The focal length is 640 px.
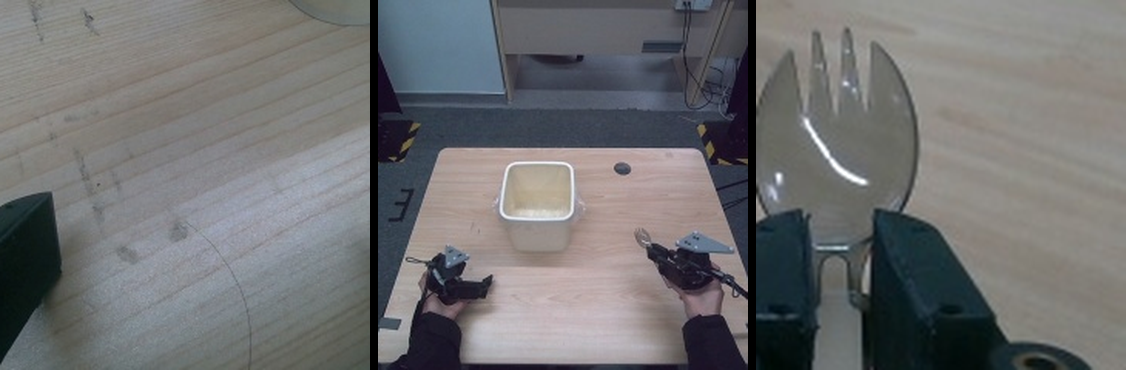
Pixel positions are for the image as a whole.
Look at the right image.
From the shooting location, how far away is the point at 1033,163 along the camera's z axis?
0.276 metres

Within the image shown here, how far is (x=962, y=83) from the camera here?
0.311 m

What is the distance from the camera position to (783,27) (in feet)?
1.116

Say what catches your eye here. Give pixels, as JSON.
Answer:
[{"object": "clear plastic spork", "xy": [836, 142]}]

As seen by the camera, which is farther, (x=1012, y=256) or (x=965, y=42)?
(x=965, y=42)

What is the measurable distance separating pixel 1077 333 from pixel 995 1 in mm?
204

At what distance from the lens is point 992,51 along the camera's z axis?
33.0cm

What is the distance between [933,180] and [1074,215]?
5.4cm

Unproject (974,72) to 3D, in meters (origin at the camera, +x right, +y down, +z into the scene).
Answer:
(0.014, -0.053, 0.318)

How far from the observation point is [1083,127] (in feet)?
0.961

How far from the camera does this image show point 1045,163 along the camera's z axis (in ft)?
0.906

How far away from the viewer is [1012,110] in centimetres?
29.9

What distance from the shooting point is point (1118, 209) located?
261mm

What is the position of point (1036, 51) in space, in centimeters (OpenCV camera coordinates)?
(4.3, -6.4, 33.1)

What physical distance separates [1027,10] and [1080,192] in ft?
0.430

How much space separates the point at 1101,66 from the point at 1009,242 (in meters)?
0.119
